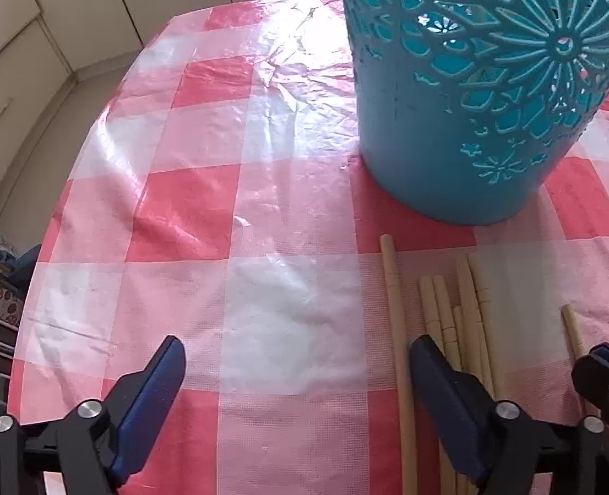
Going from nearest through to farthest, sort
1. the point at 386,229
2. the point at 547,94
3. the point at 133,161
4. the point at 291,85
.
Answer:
the point at 547,94
the point at 386,229
the point at 133,161
the point at 291,85

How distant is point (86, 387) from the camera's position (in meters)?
0.119

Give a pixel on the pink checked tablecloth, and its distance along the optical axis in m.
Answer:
(188, 202), 0.162 m

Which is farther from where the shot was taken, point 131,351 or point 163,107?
point 163,107

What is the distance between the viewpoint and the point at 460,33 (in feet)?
0.215

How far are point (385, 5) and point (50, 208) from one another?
3.337 ft

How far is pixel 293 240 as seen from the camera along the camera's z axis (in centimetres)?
14.8

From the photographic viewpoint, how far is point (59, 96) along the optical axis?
99.5 cm

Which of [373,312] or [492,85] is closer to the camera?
[492,85]

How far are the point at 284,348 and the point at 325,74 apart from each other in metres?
0.173

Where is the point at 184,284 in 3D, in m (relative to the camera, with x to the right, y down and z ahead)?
(-0.052, 0.016, 0.141)

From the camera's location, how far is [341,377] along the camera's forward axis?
0.388 ft

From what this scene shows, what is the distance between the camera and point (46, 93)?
91.5 cm

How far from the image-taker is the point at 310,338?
12.7 centimetres

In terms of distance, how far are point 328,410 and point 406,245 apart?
75 millimetres

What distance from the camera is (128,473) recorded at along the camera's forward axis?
0.186 feet

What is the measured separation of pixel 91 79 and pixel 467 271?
60.02 inches

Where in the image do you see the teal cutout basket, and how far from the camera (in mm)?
(463, 124), 93 mm

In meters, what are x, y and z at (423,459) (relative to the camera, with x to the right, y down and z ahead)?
(0.044, 0.076, 0.100)
